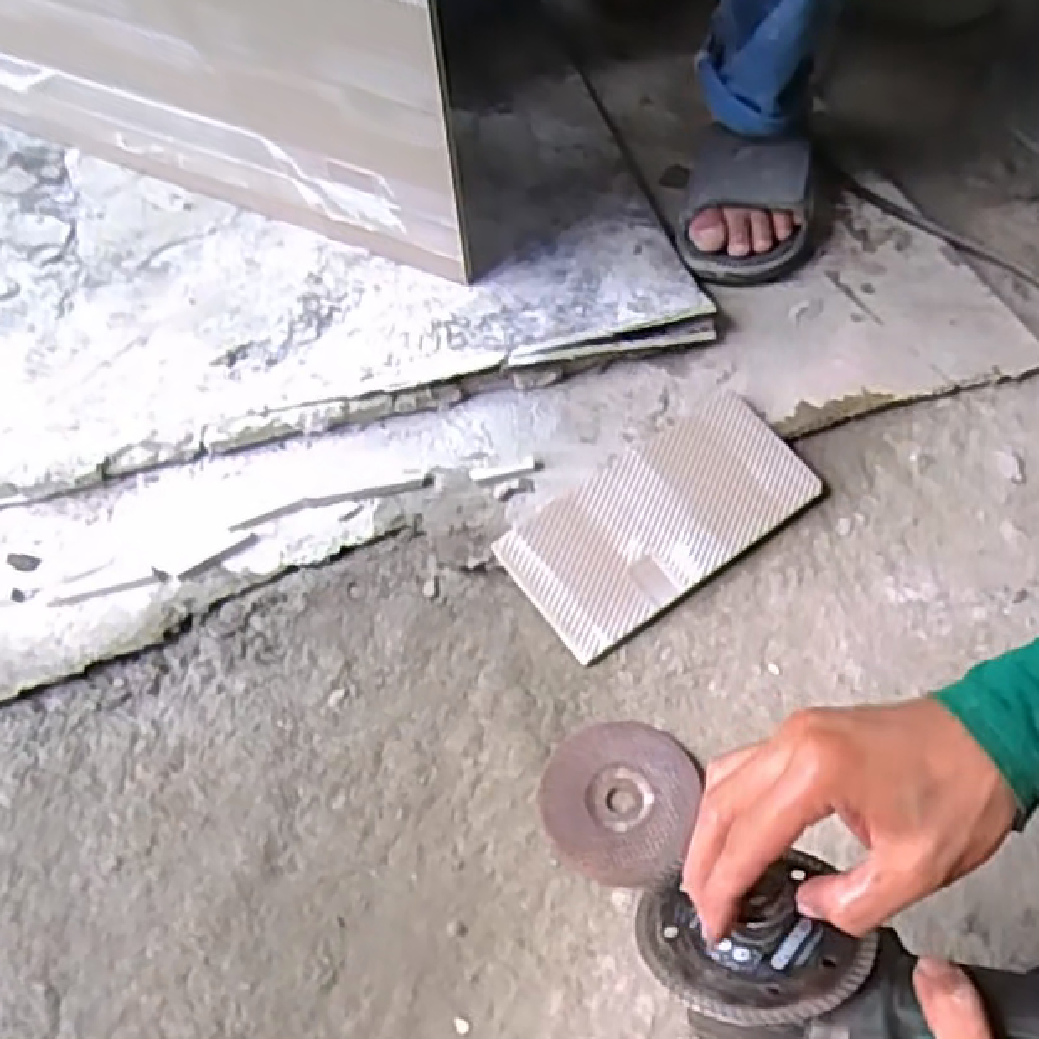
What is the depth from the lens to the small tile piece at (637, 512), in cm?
72.2
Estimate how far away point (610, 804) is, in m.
0.61
